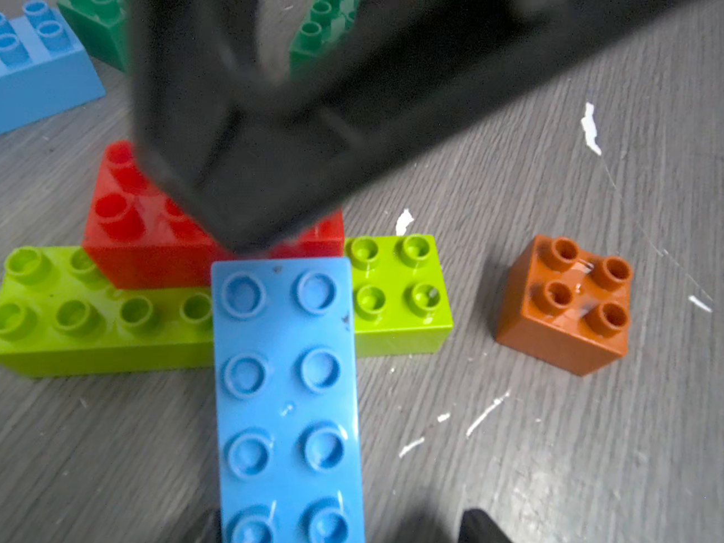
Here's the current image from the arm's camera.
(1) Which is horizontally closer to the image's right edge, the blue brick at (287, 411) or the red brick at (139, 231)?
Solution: the blue brick
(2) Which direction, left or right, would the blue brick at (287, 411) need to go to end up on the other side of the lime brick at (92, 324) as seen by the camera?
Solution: left
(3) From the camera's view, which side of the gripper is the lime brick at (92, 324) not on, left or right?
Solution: right
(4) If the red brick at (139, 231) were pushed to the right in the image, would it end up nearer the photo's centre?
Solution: yes
